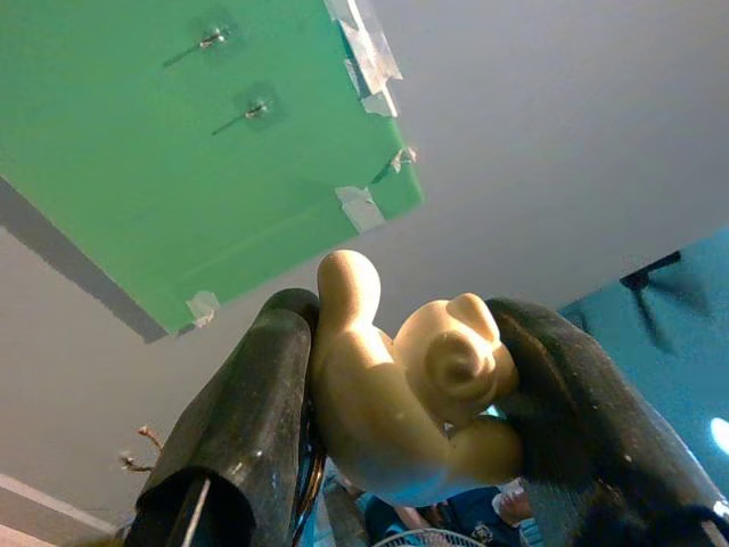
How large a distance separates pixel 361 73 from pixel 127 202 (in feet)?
1.112

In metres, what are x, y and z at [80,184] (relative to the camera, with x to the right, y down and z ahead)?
(-0.350, -0.112, 0.560)

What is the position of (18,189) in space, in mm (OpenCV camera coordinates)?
(-415, -102, 546)

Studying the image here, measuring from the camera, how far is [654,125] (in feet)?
2.559

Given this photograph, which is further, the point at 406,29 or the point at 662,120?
the point at 662,120

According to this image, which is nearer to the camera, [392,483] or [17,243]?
[392,483]

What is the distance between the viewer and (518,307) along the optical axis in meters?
0.084

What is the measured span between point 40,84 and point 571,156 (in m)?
0.740

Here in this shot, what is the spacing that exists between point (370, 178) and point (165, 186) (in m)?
0.272

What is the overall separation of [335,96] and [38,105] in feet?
1.082

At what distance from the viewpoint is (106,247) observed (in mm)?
620

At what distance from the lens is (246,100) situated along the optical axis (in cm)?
54.8

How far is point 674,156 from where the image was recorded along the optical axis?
81.7cm

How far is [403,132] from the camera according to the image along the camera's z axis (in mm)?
642

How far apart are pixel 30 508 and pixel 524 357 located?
3.813 feet

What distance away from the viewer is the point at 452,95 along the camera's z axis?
2.077 ft

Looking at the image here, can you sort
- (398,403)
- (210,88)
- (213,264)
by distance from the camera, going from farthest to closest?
(213,264) > (210,88) > (398,403)

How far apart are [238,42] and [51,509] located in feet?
3.180

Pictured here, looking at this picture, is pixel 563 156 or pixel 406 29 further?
pixel 563 156

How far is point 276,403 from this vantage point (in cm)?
6.1

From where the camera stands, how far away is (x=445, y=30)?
0.579 metres

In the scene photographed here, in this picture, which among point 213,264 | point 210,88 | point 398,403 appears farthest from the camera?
point 213,264

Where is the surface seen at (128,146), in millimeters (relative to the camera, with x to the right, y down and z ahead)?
(-285, -154, 547)
